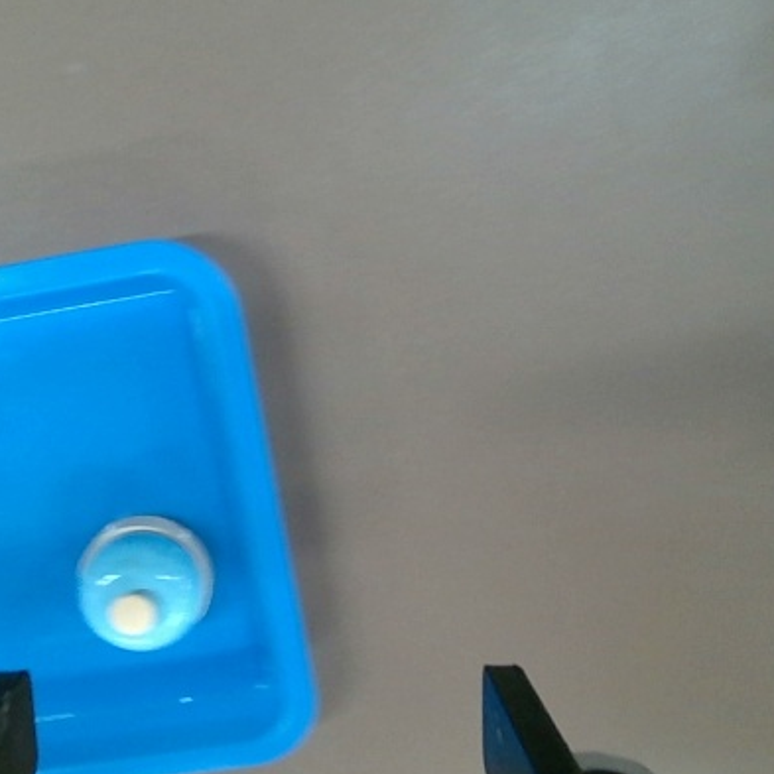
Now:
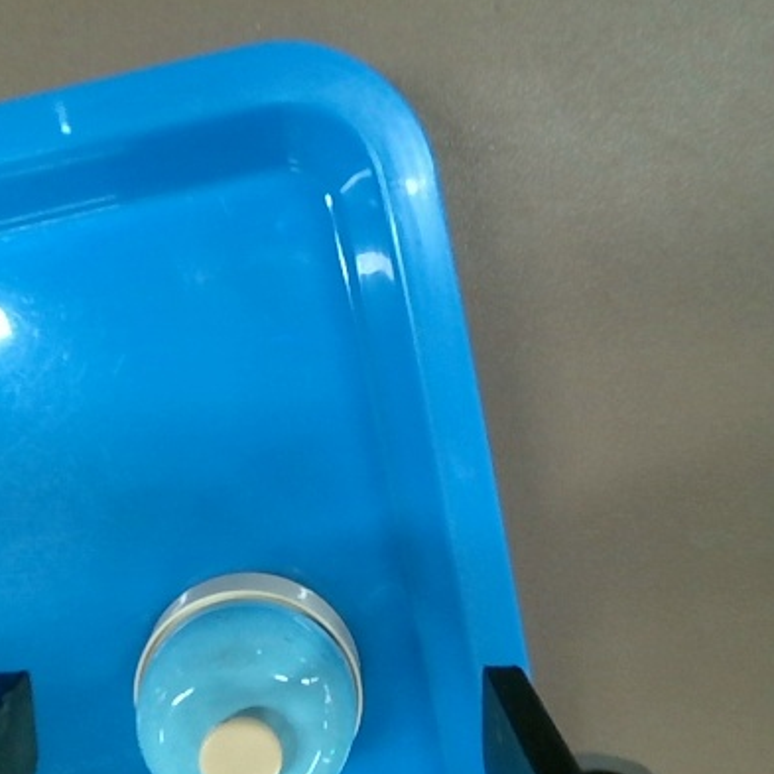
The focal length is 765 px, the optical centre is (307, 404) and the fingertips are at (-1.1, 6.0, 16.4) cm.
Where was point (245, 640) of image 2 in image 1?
[136, 554]
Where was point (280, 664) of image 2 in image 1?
[154, 568]
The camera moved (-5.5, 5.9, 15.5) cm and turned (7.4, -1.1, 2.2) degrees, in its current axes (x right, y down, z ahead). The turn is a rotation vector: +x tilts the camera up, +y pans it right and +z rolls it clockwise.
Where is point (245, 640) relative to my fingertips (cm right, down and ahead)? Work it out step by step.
Same point in image 1: (136, 554)
Lens distortion: small
Without the rotation = (136, 554) rotated by (-7.4, 1.1, -2.2) degrees = (154, 665)
Disparity in x = 154 - 245 = -91 px
Pixels from centre = 154 - 307 = -153 px
Depth = (focal length * move right - pixels from centre * move ahead) / disparity = (765 * (-5.5) - (-153) * 15.5) / (-91) = (-4207.5 - (-2371.5)) / (-91) = -1836 / (-91) = 20.2 cm
Right of the camera = (x - centre x) * depth / focal length = (245 - 307) * 20.2 / 765 = -1.6 cm
Down from the camera = (y - centre y) * depth / focal length = (640 - 404) * 20.2 / 765 = 6.2 cm
From the fingertips = (right, down, depth) - fingertips = (-1.6, 6.2, 20.2) - (-1.1, 6.0, 16.4) = (-0.5, 0.2, 3.8) cm
Is that point where the fingertips would close? no
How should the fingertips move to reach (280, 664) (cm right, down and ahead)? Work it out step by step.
Same point in image 1: (154, 568)
Lens distortion: small
Without the rotation = (154, 568) rotated by (-7.4, 1.1, -2.2) degrees = (172, 680)
Disparity in x = 172 - 280 = -108 px
Pixels from centre = 172 - 307 = -135 px
Depth = (focal length * move right - pixels from centre * move ahead) / disparity = (765 * (-5.5) - (-135) * 15.5) / (-108) = (-4207.5 - (-2092.5)) / (-108) = -2115 / (-108) = 19.6 cm
Right of the camera = (x - centre x) * depth / focal length = (280 - 307) * 19.6 / 765 = -0.7 cm
Down from the camera = (y - centre y) * depth / focal length = (664 - 404) * 19.6 / 765 = 6.7 cm
From the fingertips = (right, down, depth) - fingertips = (-0.7, 6.7, 19.6) - (-1.1, 6.0, 16.4) = (0.4, 0.7, 3.2) cm
Is that point where the fingertips would close? no
